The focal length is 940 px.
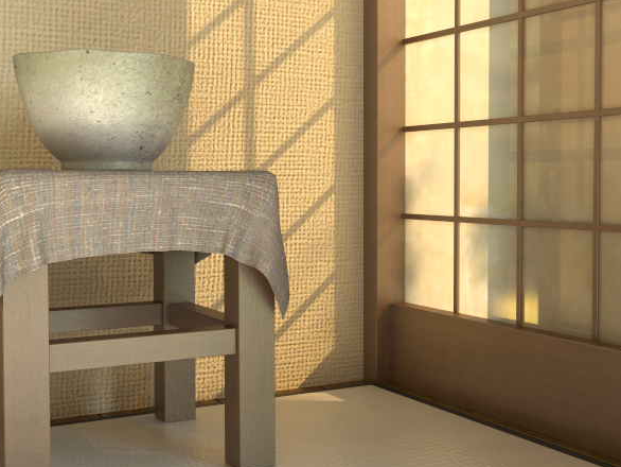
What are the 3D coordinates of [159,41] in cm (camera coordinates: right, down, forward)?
(-39, -49, 242)

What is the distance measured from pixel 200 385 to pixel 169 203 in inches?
35.2

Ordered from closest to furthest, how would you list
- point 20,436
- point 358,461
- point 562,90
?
point 20,436
point 358,461
point 562,90

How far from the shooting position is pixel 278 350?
8.61ft

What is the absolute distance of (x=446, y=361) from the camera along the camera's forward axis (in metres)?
2.47

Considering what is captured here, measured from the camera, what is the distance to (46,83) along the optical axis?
5.93ft

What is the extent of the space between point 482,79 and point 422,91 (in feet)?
0.88

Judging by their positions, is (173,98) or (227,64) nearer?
(173,98)

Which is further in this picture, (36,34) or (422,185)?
(422,185)

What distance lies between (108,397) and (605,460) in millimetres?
1216

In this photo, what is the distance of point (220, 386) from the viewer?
8.36 ft

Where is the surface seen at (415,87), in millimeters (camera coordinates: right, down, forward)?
(298, -412, 2637)

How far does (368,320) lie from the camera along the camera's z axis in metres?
2.72

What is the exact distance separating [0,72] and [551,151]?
1.31 m

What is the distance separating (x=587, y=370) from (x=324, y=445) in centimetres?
59

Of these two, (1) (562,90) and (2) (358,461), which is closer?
(2) (358,461)

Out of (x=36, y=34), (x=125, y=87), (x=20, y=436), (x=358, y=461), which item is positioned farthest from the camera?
(x=36, y=34)

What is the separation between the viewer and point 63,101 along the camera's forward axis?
181 cm

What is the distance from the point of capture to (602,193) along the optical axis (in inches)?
79.5

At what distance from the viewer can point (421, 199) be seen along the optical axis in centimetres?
263

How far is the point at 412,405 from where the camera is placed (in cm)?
239

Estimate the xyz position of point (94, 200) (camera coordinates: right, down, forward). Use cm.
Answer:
(-38, -6, 169)

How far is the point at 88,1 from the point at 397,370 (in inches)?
50.9
